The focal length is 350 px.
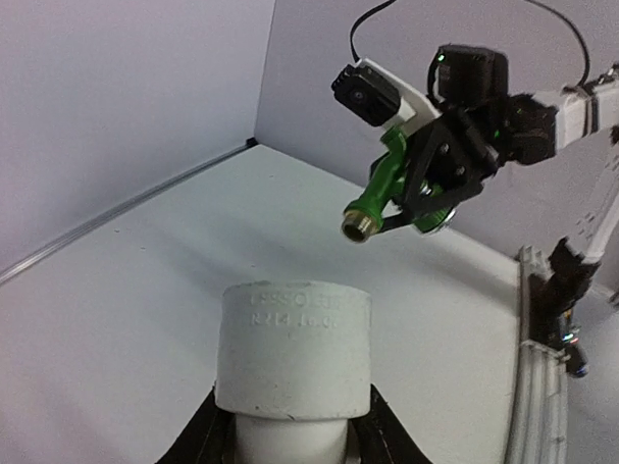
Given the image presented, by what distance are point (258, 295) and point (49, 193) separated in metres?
0.566

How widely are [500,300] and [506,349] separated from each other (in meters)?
0.126

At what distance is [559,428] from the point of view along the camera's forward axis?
0.367 meters

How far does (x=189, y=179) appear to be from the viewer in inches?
27.05

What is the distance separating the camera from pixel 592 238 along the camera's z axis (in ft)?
1.381

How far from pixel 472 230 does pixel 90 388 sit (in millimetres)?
783

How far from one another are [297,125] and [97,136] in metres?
0.487

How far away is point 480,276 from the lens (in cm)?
64.4

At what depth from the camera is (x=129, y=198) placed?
62.0 cm

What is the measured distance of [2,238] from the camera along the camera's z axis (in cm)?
39.3

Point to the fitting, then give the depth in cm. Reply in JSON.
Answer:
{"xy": [295, 345], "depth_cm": 6.9}

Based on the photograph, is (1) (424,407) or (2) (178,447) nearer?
(2) (178,447)

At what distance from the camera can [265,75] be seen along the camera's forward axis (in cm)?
81.5

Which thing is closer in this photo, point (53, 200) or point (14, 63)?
point (14, 63)

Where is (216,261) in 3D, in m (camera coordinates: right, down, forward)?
(-0.144, 0.046, 0.525)

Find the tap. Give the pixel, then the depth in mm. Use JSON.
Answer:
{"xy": [381, 188], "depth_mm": 244}

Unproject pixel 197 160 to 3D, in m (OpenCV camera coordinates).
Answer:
(-0.263, -0.167, 0.775)

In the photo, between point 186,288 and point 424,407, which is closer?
point 424,407

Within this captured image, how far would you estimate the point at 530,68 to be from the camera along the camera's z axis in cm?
53.2
